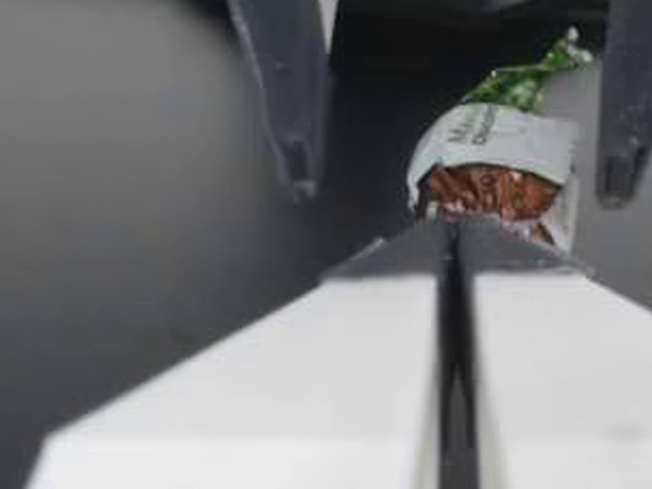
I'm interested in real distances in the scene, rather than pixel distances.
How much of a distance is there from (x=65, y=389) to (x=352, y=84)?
20.2 centimetres

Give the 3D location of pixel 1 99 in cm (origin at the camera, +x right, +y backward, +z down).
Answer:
(-12.4, -54.0, -5.6)

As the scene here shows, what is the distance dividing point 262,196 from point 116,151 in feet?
0.192

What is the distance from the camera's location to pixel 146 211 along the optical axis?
49.7 centimetres

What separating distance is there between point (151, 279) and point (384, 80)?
0.517ft

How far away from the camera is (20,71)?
0.557 metres

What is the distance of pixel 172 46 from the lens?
58.0 cm

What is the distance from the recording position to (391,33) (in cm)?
60.5

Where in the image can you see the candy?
(494, 155)

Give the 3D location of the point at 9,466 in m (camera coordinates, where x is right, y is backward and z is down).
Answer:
(-0.089, -0.405, 0.063)

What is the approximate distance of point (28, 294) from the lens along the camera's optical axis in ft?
1.507

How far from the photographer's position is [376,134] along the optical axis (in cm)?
54.6

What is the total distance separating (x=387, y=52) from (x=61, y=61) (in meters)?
0.136

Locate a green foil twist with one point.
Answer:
(522, 76)

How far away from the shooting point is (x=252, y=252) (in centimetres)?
48.5

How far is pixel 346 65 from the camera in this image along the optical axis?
58.2cm
